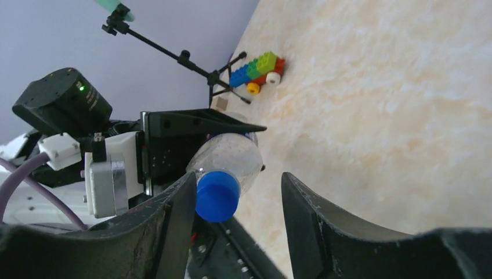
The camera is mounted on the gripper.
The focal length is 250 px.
Question: Where does the bottle located at (226, 163) sit, left or right, with respect to the gripper?
Answer: Left

Question: Test item: indicate whether the blue cap located at (217, 186) is located left or right of the gripper.
Answer: Left

Question: How far ahead of the fingertips is the bottle located at (226, 163), measured along the gripper's pointing direction? Round it.
Answer: 4 cm

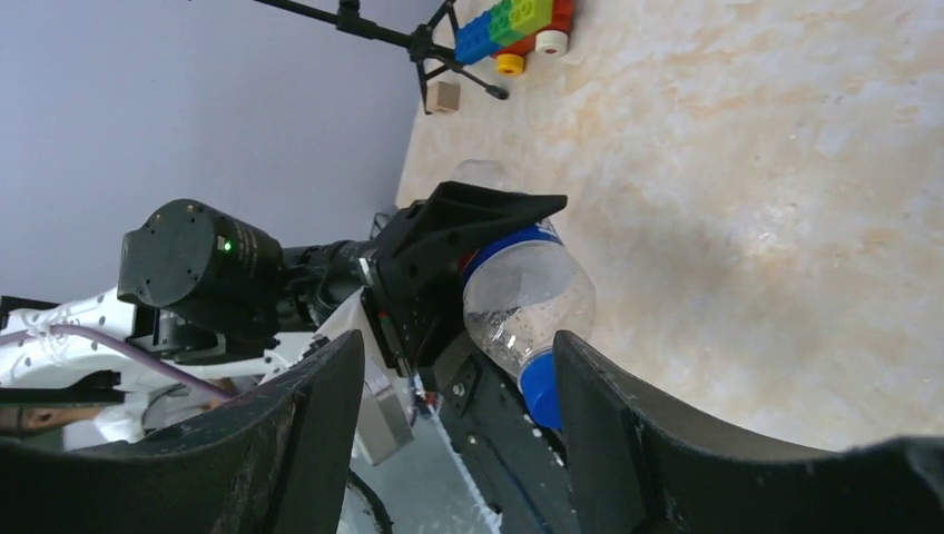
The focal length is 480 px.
Question: Where does the blue cap located at (539, 384) sit, left or right, with respect to the gripper?
Answer: Right

Question: Test item: indicate whether the bottle located at (529, 294) is located left or right of the gripper.
Answer: Right

Question: How far ahead of the fingertips is the blue cap located at (539, 384), measured along the gripper's pointing direction? Round it.
Answer: 1 cm

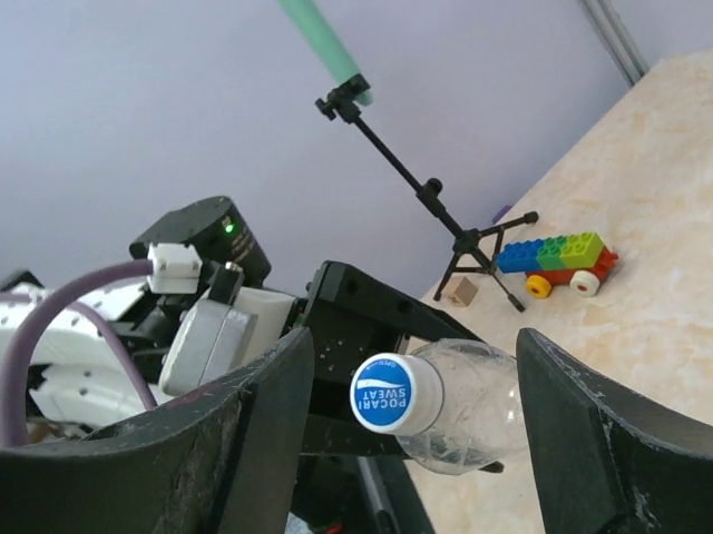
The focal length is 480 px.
Question: Where does the toy brick car located at (558, 260) sit, left or right, with respect to the gripper?
Answer: Right

Question: How far ahead of the fingertips is the toy brick car located at (558, 260), measured along the gripper's pointing direction? Round it.
Answer: 25 cm

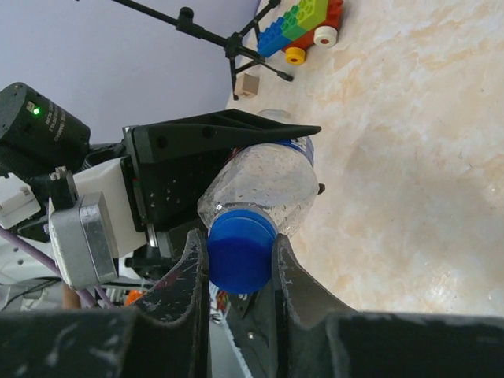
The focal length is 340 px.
Question: How far ahead of the fingertips is the bottle located at (257, 200), measured along the gripper's pointing direction? Round it.
Answer: 3 cm

